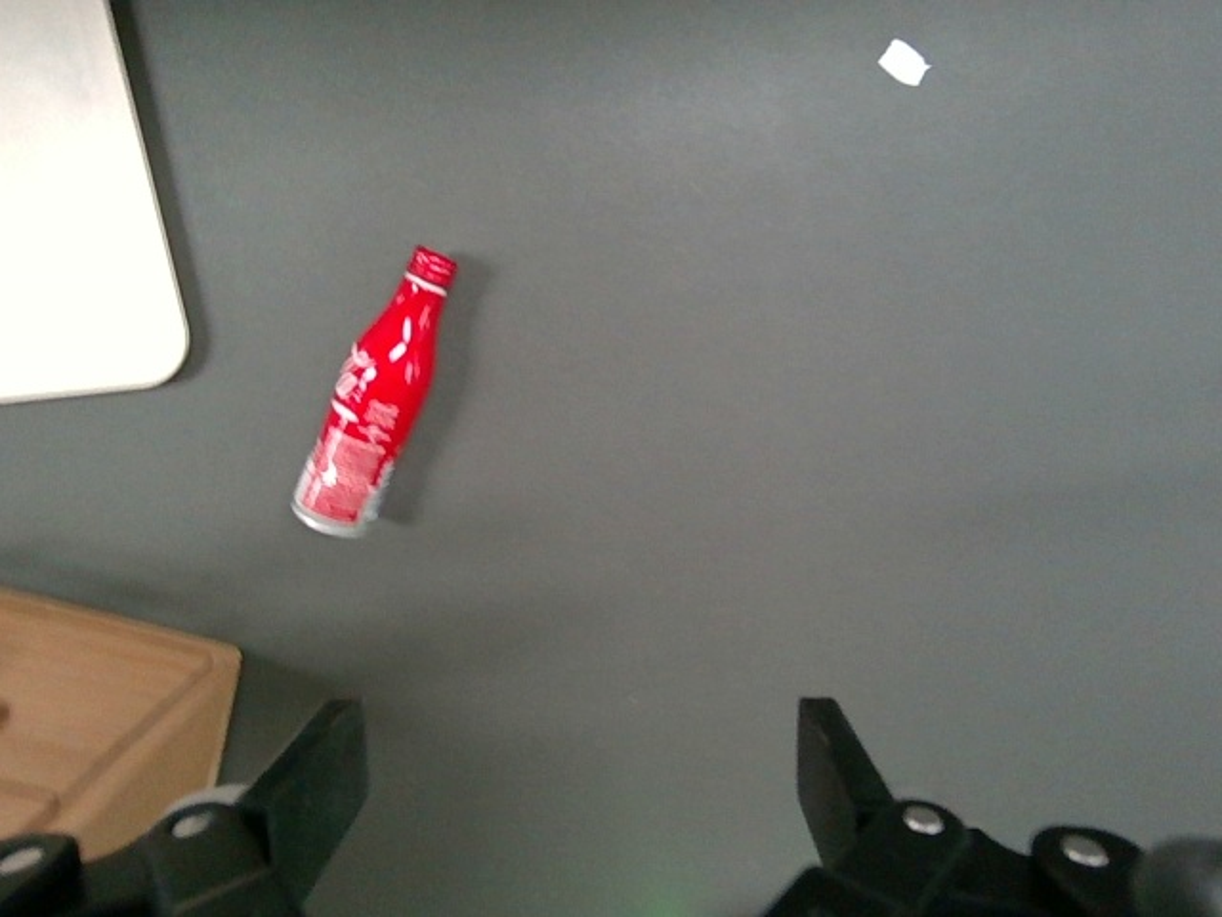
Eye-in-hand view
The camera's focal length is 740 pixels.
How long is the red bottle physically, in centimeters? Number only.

18.9

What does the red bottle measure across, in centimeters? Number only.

5.3

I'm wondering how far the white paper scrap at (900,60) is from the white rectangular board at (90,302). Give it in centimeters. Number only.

53.7

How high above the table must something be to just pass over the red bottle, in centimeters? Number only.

4.0

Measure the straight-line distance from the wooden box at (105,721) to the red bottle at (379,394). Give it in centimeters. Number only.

24.8

